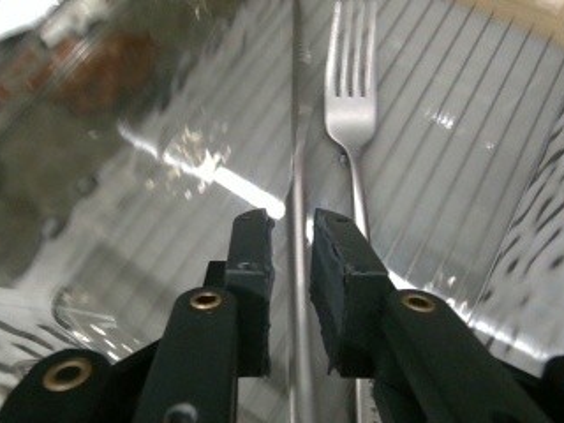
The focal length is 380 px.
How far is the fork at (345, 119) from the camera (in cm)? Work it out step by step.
Physical size: about 2.5 cm
Opposite edges: (325, 119), (376, 119)
Size in pixels = 376 - 325 = 51 px
Depth = focal length * physical size / size in pixels = 380 * 2.5 / 51 = 18.6 cm
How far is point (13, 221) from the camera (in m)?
0.18
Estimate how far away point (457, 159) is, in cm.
17.5
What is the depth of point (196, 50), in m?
0.20
